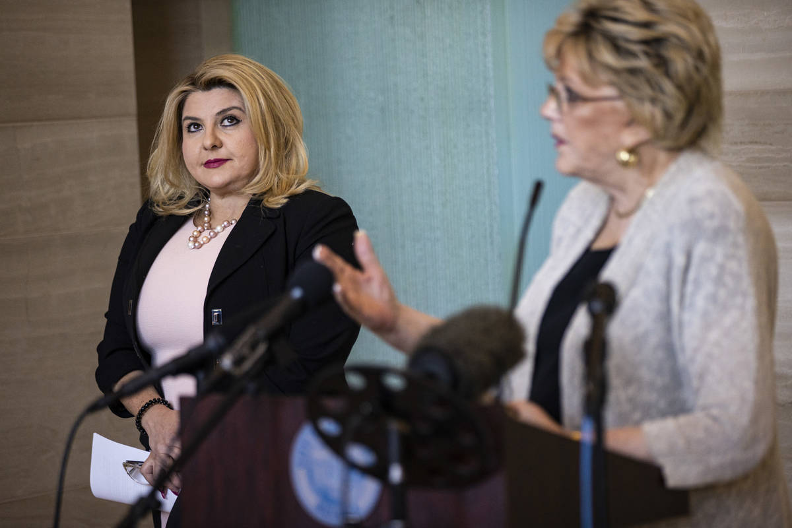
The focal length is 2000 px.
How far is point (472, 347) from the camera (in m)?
2.252
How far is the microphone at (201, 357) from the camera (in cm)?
257.5
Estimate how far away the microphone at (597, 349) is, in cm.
236.4
